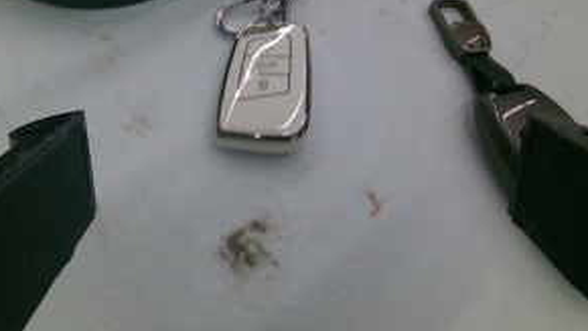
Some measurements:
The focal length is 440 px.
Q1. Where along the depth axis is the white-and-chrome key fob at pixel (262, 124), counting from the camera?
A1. Depth: 7.2 in.

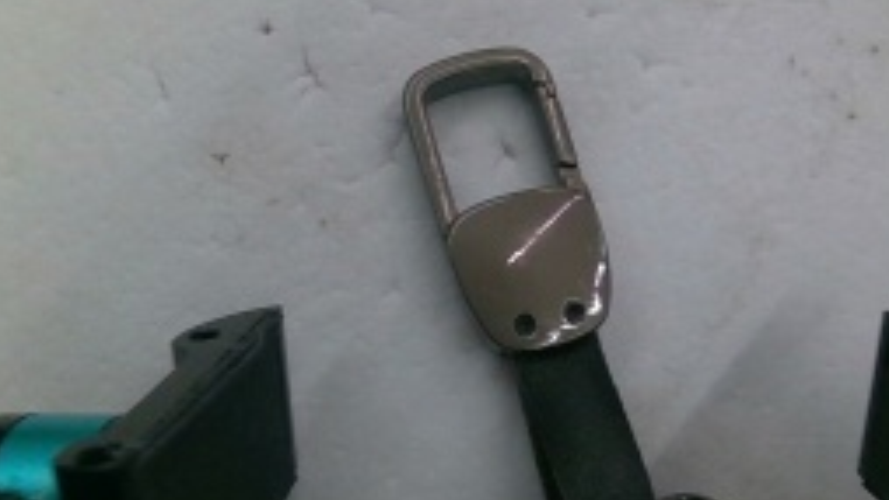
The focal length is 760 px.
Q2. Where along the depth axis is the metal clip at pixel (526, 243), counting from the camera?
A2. Depth: 3.9 in.

